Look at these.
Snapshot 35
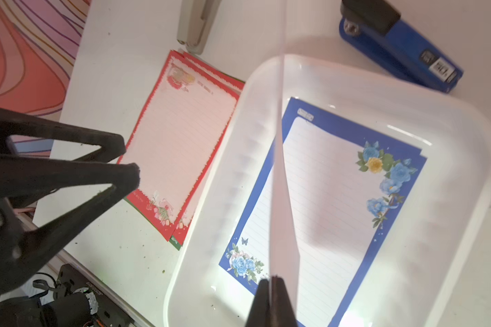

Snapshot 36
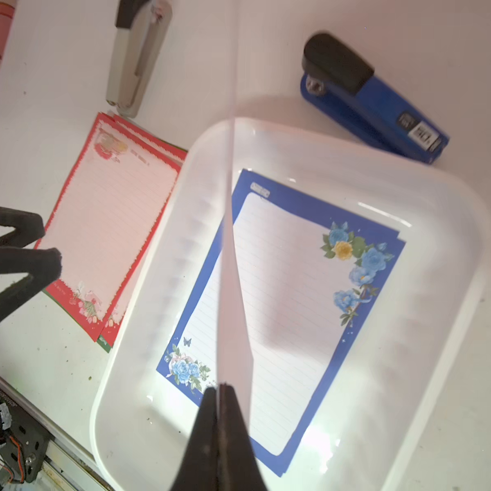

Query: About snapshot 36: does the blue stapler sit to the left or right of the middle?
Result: right
